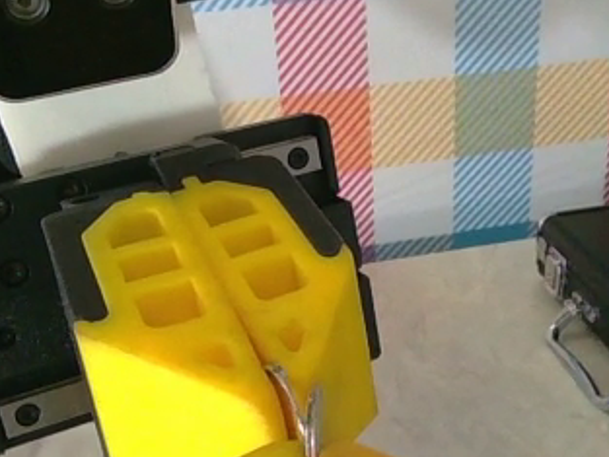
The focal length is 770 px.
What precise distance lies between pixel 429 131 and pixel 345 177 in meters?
0.10

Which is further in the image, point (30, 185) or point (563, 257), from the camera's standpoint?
point (563, 257)

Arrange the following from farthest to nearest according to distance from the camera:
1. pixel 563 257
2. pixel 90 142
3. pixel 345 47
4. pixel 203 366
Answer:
pixel 345 47
pixel 563 257
pixel 90 142
pixel 203 366

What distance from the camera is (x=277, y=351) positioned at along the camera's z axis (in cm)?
11.8

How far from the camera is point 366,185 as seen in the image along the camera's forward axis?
31.07 inches

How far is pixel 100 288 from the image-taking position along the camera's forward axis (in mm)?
131

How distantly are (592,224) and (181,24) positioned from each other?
0.55 m

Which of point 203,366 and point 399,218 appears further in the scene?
point 399,218

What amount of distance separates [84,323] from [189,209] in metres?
0.04

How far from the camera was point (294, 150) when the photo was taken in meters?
0.20

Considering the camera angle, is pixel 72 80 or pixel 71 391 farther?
pixel 71 391

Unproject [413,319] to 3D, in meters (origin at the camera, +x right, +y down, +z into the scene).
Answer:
(0.094, 0.078, 0.664)

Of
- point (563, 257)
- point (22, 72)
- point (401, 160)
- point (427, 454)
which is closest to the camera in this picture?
point (22, 72)

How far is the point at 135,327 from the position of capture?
12.3 cm

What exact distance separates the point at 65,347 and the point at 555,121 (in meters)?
0.71

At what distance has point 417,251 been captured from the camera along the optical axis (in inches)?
32.97

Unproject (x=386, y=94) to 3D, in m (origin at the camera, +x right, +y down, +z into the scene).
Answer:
(0.080, -0.132, 0.748)

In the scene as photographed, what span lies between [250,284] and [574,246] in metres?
0.55

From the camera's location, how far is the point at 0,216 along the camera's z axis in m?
0.17

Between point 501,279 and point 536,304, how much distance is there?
0.05 meters

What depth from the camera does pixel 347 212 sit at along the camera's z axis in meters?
0.20

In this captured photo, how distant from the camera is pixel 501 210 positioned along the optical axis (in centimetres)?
83.4

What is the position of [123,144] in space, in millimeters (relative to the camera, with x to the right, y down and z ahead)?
(-44, -21, 187)
